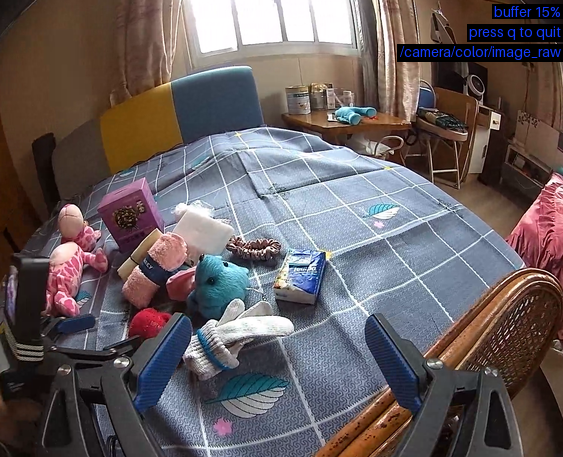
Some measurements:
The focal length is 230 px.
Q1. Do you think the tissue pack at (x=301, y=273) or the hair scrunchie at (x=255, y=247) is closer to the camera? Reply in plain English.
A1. The tissue pack is nearer.

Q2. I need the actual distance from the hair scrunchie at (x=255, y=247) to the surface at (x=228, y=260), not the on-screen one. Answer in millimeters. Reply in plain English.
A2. It's about 46mm.

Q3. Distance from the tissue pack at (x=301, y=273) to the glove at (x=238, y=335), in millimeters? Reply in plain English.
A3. About 111mm, straight-line.

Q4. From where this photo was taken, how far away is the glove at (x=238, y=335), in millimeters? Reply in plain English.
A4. Roughly 200mm.

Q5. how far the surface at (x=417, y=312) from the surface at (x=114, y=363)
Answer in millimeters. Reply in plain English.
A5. Approximately 294mm.

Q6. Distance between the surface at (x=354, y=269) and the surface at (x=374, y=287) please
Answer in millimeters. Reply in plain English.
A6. It's about 44mm.

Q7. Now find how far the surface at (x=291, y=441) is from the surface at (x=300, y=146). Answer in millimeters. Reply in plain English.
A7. The distance is about 737mm.

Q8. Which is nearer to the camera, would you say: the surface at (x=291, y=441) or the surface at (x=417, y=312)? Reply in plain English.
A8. Going with the surface at (x=291, y=441).

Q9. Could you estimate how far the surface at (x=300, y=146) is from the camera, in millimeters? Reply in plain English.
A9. Looks like 715mm.

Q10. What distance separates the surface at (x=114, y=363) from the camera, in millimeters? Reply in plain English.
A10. Roughly 58mm.

